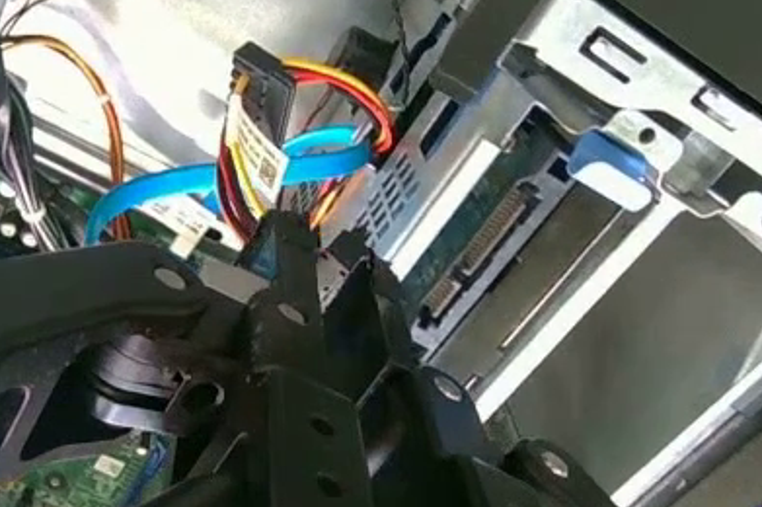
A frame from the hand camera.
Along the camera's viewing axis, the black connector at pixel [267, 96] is 17.6 cm out.
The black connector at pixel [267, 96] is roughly 1.2 cm across.
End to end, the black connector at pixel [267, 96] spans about 1.9 cm.
